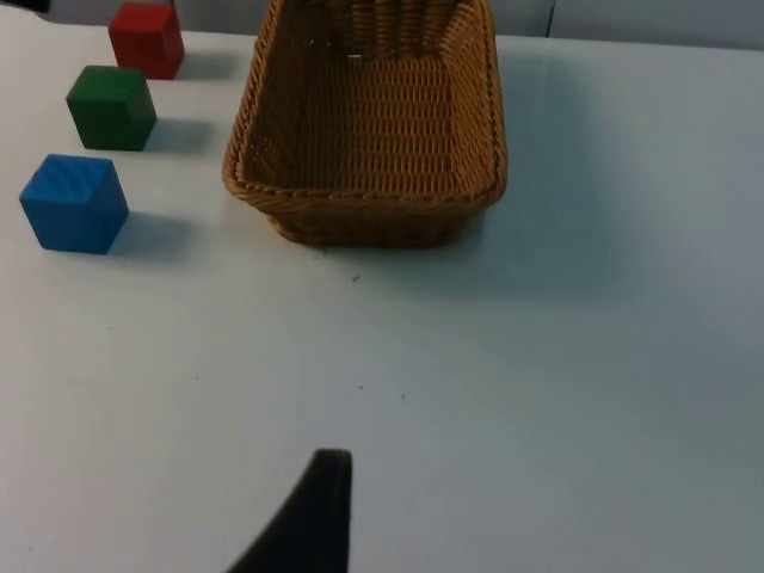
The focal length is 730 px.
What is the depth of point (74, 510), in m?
0.408
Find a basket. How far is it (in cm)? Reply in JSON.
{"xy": [371, 119], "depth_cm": 63.7}
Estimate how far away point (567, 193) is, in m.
0.582
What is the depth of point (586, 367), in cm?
47.2
